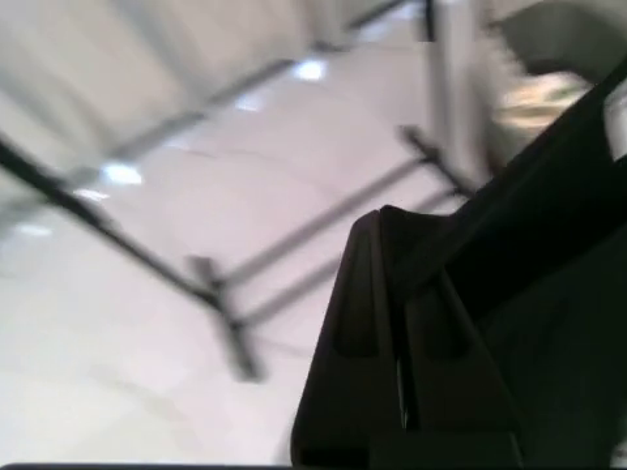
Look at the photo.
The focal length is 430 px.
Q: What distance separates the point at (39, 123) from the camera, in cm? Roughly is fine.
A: roughly 139 cm
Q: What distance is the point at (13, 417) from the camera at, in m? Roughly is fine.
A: roughly 1.18 m
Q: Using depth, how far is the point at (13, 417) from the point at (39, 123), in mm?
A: roughly 864 mm
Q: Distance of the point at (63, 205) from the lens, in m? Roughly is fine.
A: roughly 0.69 m
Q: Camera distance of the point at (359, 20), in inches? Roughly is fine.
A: roughly 62 in
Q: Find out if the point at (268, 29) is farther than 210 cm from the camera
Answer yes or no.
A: no
